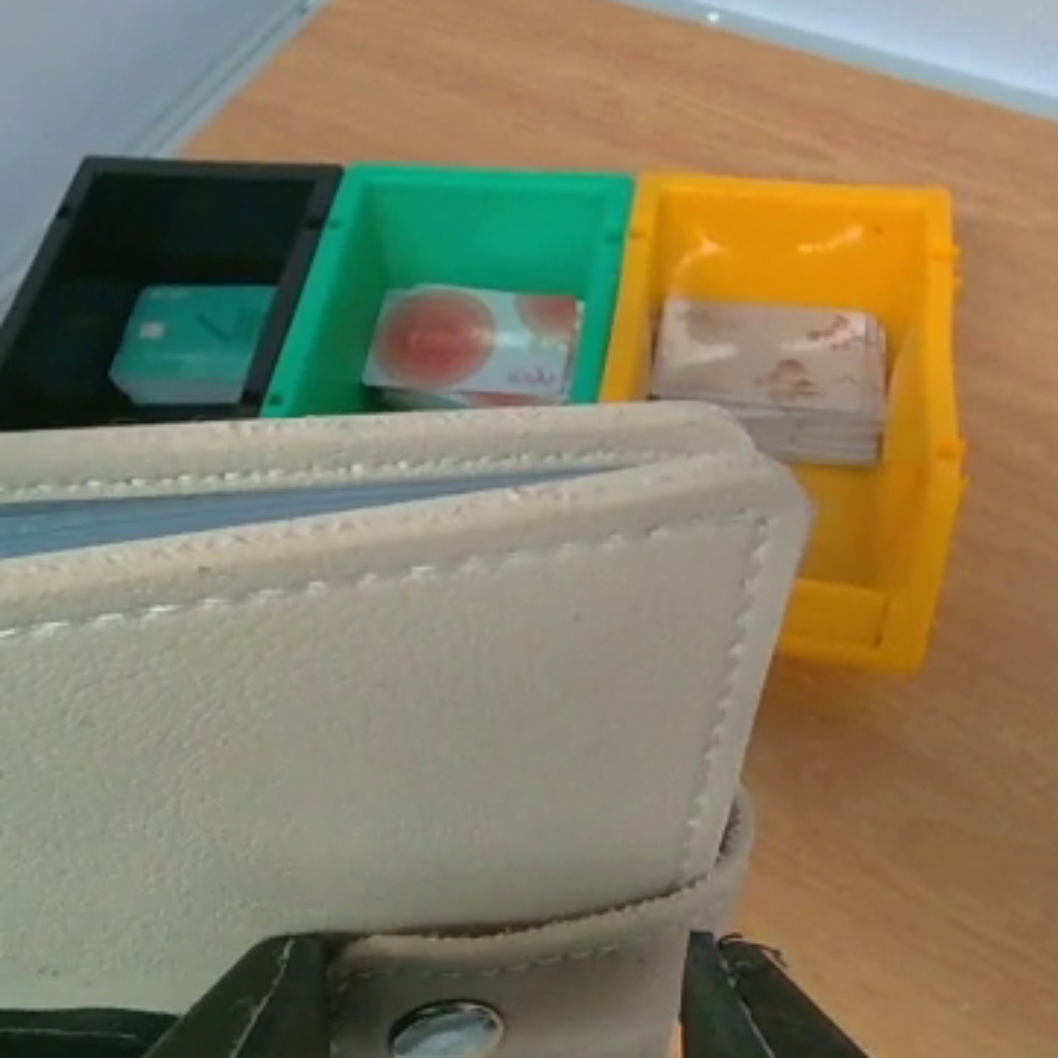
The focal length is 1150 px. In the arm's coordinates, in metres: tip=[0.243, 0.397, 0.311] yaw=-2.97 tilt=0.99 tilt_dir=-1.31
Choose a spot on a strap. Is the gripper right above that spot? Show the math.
Strap: at (571, 998)
Going straight down, the gripper lands at: (514, 1017)
Offset right in the image ≈ 0.005 m
Offset up in the image ≈ 0.003 m
Image right, in the arm's axes = (cos(yaw), sin(yaw)) = (cos(-2.97), sin(-2.97)) = (-0.985, -0.171)
Image up, in the arm's axes = (-sin(yaw), cos(yaw)) = (0.171, -0.985)
Move = offset right × image right + offset up × image up = 0.005 × (-0.985, -0.171) + 0.003 × (0.171, -0.985) = (-0.004, -0.004) m
Target = tip + move = (0.243, 0.397) + (-0.004, -0.004) = (0.239, 0.393) m
Length of the move = √((-0.004)² + (-0.004)²) = 0.006 m
Lined up (within 0.02 m)? 0.006 < 0.02, so yes
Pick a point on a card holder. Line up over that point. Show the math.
Card holder: at (214, 708)
Going straight down, the gripper lands at: (514, 1017)
Offset right in the image ≈ -0.015 m
Offset up in the image ≈ 0.013 m
Image right, in the arm's axes = (cos(yaw), sin(yaw)) = (cos(-2.97), sin(-2.97)) = (-0.985, -0.171)
Image up, in the arm's axes = (-sin(yaw), cos(yaw)) = (0.171, -0.985)
Move = offset right × image right + offset up × image up = -0.015 × (-0.985, -0.171) + 0.013 × (0.171, -0.985) = (0.017, -0.010) m
Target = tip + move = (0.243, 0.397) + (0.017, -0.010) = (0.260, 0.387) m
Length of the move = √(0.017² + (-0.010)²) = 0.01972 m
Lined up already (within 0.02 m)? 0.01972 < 0.02, so yes
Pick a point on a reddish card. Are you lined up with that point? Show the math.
Reddish card: at (472, 343)
Going straight down, the gripper lands at: (514, 1017)
Offset right in the image ≈ -0.051 m
Offset up in the image ≈ 0.321 m
Image right, in the arm's axes = (cos(yaw), sin(yaw)) = (cos(-2.97), sin(-2.97)) = (-0.985, -0.171)
Image up, in the arm's axes = (-sin(yaw), cos(yaw)) = (0.171, -0.985)
Move = offset right × image right + offset up × image up = -0.051 × (-0.985, -0.171) + 0.321 × (0.171, -0.985) = (0.105, -0.307) m
Target = tip + move = (0.243, 0.397) + (0.105, -0.307) = (0.348, 0.090) m
Length of the move = √(0.105² + (-0.307)²) = 0.324 m
Lined up (within 0.02 m)? 0.324 ≥ 0.02, so no
